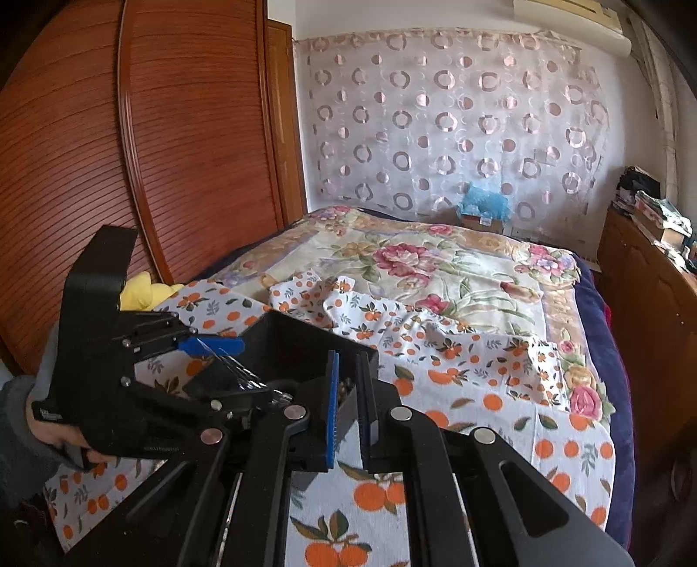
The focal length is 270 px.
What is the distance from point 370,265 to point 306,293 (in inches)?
12.21

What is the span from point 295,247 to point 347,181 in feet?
4.110

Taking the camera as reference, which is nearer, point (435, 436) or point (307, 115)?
point (435, 436)

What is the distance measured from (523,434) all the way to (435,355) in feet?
1.434

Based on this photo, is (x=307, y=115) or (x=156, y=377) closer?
(x=156, y=377)

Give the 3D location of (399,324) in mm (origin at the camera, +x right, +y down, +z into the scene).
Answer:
(139, 82, 710)

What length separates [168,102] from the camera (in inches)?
24.16

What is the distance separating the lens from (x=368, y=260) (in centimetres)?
105.8

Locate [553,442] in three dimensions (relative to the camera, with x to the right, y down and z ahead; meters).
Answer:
(0.194, 0.140, 0.167)

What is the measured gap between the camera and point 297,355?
10.67 inches

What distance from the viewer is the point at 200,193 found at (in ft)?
2.960

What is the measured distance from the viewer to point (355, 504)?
0.162m

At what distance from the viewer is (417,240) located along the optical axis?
1186 mm

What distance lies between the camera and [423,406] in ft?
0.757

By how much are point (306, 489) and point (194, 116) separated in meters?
1.155

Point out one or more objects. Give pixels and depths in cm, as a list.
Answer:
- box (296, 331): 26.2 cm
- wooden wardrobe (131, 175): 60.3 cm

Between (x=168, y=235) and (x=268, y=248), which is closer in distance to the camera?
(x=168, y=235)

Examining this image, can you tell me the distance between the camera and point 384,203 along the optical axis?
2054 millimetres
